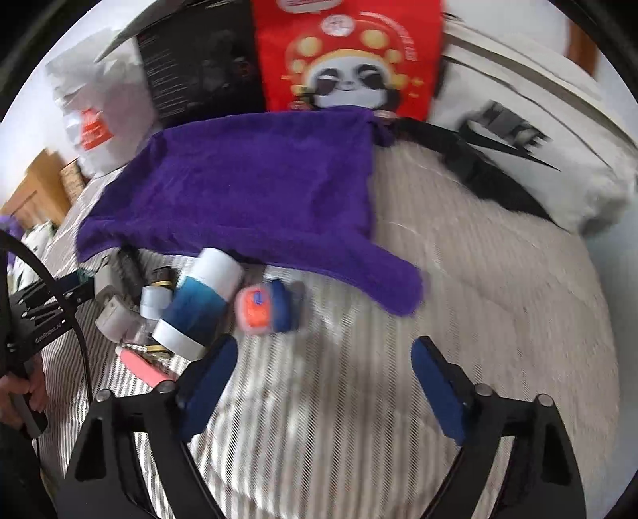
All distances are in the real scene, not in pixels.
Q: How much distance lies between pixel (333, 159) and pixel (304, 128), point to point? No need to be exact.
A: 69 millimeters
Q: Looking at this photo, would you say pixel (375, 65) is nearer to the camera than pixel (208, 318)?
A: Nope
Q: Let me know whether pixel (333, 159) is farther from the camera than 100 millimeters.
A: Yep
Q: Camera distance of pixel (437, 261)? No need to be exact.
A: 183 millimeters
Q: What distance separates pixel (314, 94) from pixel (241, 218)? No need to be exact.
A: 202 millimeters
